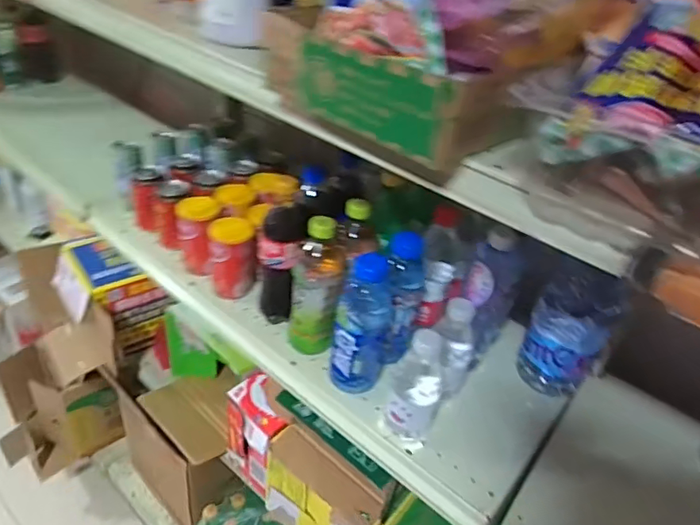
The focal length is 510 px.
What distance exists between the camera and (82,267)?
1.082 m

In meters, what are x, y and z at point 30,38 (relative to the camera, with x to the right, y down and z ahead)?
(-0.929, -0.652, 1.491)

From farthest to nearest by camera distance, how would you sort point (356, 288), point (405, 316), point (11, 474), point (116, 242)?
point (11, 474)
point (116, 242)
point (405, 316)
point (356, 288)

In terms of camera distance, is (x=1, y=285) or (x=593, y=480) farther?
(x=1, y=285)

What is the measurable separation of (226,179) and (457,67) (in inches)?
24.07

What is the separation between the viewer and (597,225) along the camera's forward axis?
35.6cm

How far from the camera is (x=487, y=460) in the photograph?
63.8 cm

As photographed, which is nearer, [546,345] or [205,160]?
[546,345]

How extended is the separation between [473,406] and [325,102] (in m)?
0.461

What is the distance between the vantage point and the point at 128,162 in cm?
96.3

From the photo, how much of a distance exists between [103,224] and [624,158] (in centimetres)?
90.2

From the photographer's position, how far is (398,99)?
37.0 cm

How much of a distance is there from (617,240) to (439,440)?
1.310 feet

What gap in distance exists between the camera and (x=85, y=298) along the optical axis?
1043 mm

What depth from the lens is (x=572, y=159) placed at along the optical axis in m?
0.354

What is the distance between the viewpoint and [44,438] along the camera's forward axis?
137.9 cm

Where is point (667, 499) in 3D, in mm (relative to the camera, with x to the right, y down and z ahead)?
(379, 283, 613)

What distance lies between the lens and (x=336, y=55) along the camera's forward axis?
39.5cm

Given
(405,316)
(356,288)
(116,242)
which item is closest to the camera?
(356,288)

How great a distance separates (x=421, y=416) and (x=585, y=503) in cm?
22.9

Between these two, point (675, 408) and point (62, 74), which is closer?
point (675, 408)

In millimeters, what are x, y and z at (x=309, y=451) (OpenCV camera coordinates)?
(-63, 293, 793)

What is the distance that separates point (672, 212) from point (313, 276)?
434 millimetres
